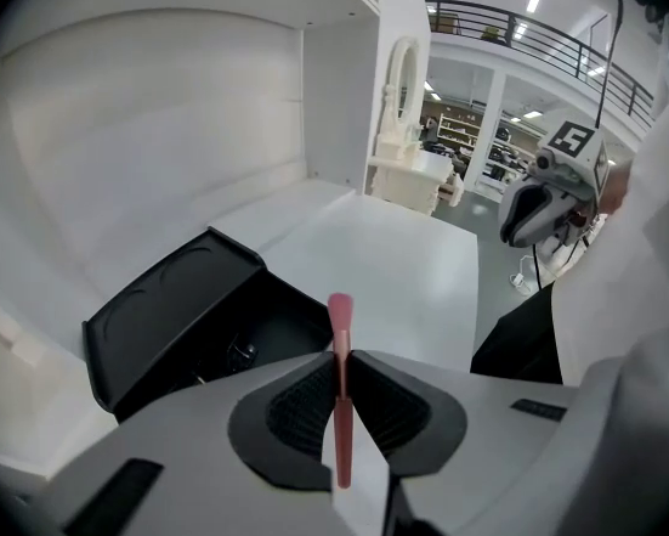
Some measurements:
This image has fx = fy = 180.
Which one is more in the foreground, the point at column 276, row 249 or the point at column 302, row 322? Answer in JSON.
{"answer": "point at column 302, row 322"}
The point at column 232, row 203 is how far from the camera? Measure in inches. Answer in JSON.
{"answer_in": 17.2}
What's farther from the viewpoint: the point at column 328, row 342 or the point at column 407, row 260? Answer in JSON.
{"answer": "point at column 407, row 260"}
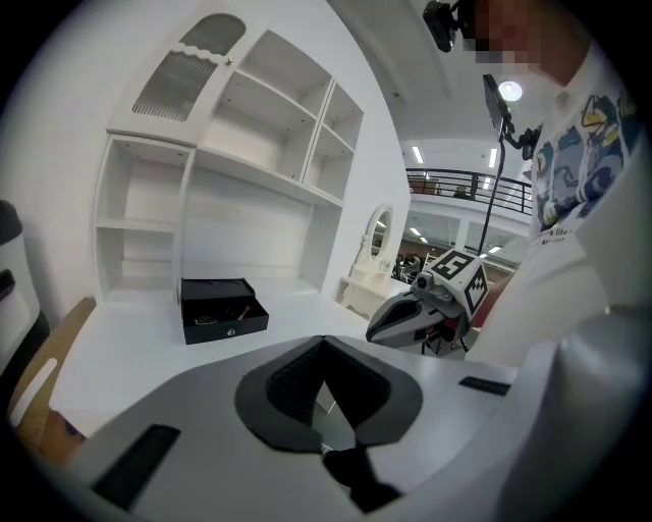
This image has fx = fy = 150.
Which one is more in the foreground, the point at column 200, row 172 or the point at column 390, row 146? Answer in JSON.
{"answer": "point at column 200, row 172"}
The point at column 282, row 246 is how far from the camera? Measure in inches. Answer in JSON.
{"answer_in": 35.7}
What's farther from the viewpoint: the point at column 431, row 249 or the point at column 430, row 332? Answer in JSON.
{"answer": "point at column 431, row 249"}
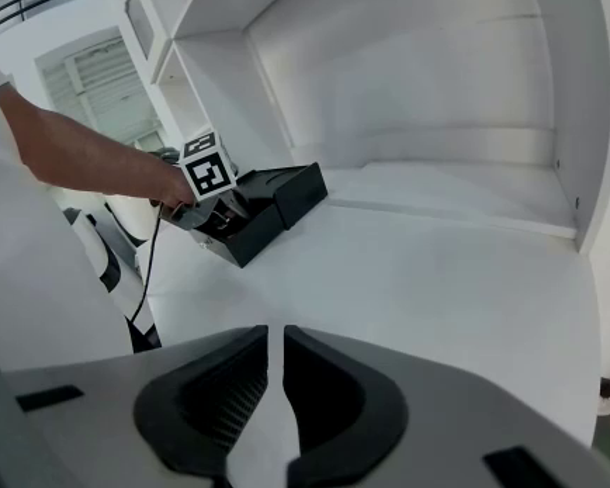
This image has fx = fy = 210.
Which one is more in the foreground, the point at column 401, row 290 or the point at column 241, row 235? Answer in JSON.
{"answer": "point at column 401, row 290"}
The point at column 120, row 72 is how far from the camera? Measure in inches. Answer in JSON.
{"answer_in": 66.9}
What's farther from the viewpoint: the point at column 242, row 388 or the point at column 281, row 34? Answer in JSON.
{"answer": "point at column 281, row 34"}
